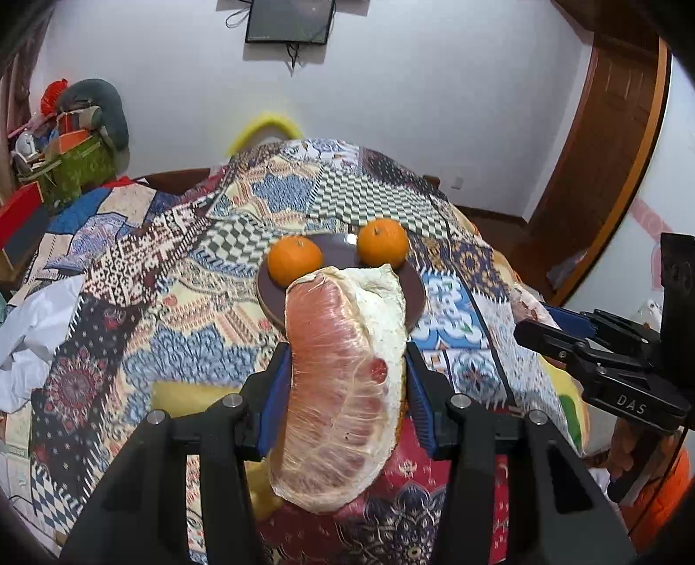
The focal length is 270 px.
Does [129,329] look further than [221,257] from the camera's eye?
No

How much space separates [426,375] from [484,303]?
11.75 inches

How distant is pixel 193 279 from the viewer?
0.272 metres

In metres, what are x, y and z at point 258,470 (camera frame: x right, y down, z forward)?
(-0.058, 0.122, 0.138)

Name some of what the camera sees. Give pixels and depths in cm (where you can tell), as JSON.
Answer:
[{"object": "wooden door", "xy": [612, 129]}, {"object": "plate", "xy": [416, 292], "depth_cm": 31.4}, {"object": "large pink pomelo wedge", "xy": [343, 371], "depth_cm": 10.2}]

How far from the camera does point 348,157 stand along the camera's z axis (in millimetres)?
623

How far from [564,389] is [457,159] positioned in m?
1.680

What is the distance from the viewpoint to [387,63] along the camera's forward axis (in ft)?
3.495

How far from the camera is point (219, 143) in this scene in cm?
121.9

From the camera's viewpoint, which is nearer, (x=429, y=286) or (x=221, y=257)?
(x=221, y=257)

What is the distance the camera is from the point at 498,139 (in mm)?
1465

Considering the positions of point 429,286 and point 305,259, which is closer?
point 305,259

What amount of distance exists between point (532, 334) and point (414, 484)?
0.451 feet

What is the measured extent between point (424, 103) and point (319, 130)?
2.054 ft

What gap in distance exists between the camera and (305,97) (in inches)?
45.32

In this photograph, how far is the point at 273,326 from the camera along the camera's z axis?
260 mm

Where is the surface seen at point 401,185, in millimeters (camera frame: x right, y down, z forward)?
(131, -235, 617)

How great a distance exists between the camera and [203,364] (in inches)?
8.29
